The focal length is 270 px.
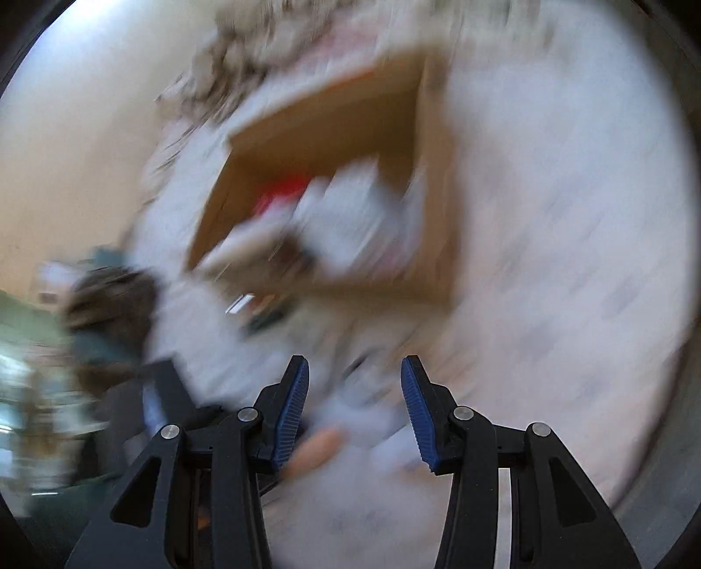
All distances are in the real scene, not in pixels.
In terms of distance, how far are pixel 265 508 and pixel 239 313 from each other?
9.93 inches

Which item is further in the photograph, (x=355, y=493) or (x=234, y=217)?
(x=234, y=217)

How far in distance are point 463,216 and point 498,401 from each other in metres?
0.153

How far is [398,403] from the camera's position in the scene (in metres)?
0.198

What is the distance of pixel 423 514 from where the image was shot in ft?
0.512

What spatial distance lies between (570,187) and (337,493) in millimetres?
338

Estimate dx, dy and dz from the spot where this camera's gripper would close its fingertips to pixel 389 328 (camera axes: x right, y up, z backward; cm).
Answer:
(3.0, 1.2, -9.3)

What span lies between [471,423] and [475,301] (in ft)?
0.444

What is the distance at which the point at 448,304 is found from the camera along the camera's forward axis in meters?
0.199

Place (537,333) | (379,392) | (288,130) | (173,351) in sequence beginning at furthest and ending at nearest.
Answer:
(173,351), (288,130), (379,392), (537,333)

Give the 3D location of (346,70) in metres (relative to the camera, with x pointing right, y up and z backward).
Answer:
(-0.008, 0.400, -0.349)

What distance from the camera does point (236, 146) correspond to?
11.67 inches

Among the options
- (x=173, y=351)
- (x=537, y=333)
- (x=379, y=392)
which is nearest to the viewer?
(x=537, y=333)

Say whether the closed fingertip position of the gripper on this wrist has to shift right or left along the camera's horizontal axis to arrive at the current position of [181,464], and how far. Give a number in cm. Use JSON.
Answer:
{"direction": "left", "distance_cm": 5.0}

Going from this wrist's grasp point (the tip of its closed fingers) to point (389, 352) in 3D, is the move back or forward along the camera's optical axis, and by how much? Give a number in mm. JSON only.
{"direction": "forward", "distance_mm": 87}

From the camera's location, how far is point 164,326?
0.497m

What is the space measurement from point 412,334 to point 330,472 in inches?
5.69

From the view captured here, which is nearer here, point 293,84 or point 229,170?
point 229,170

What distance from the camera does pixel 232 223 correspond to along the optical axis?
0.336 metres

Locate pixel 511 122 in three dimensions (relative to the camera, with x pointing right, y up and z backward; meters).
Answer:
(0.165, 0.182, -0.198)

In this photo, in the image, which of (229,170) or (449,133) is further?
(229,170)

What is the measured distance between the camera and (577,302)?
143 millimetres

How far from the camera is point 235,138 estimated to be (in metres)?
0.287

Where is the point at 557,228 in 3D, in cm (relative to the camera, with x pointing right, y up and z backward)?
(16.3, 5.5, -16.3)

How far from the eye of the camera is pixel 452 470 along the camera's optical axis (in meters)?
0.064

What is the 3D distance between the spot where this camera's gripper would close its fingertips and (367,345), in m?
0.100

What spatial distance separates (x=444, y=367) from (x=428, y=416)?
0.119m
